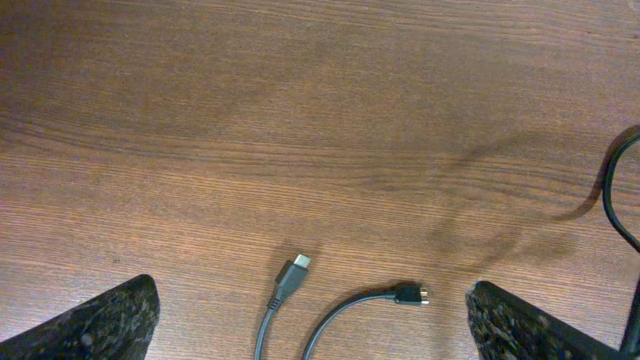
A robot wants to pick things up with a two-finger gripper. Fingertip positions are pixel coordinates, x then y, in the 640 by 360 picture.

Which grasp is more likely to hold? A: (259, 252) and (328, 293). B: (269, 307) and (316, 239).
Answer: A

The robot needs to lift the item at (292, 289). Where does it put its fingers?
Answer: [[261, 270], [316, 295]]

